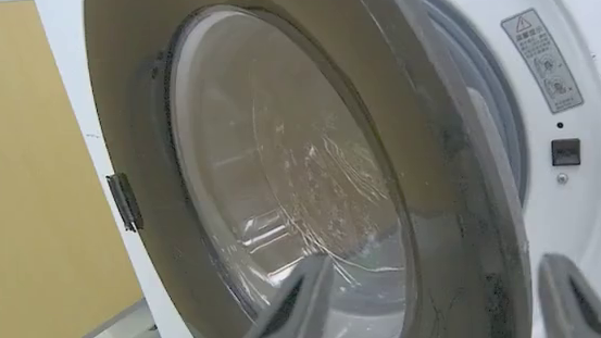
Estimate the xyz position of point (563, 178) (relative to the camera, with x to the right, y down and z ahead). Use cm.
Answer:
(21.2, 0.5, 40.3)

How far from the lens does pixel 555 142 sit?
399 millimetres

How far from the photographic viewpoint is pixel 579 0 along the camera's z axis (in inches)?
13.74

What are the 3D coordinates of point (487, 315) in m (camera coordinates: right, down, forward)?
(0.086, 0.068, 0.231)

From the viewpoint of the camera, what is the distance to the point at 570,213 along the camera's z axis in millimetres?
408

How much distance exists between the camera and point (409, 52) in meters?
0.218

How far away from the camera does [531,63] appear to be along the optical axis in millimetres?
393

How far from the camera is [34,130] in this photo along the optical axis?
121.5cm

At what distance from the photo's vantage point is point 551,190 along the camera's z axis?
41.2 cm

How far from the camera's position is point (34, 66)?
1.228 metres

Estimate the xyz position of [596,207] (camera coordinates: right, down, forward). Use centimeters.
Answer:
(23.8, 2.8, 39.3)

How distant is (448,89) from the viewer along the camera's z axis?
0.693 feet
